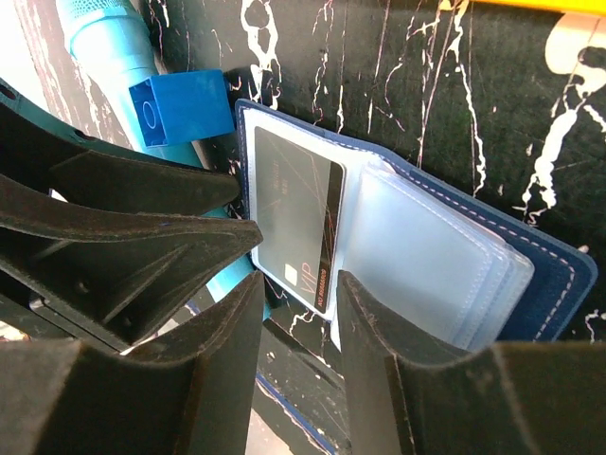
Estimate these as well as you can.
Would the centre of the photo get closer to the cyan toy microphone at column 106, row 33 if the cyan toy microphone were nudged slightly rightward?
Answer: Yes
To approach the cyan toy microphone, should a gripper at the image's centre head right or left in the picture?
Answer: Left
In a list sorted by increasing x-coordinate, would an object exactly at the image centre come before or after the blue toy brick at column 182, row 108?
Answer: After
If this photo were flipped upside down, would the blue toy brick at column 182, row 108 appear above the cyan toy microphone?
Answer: Yes
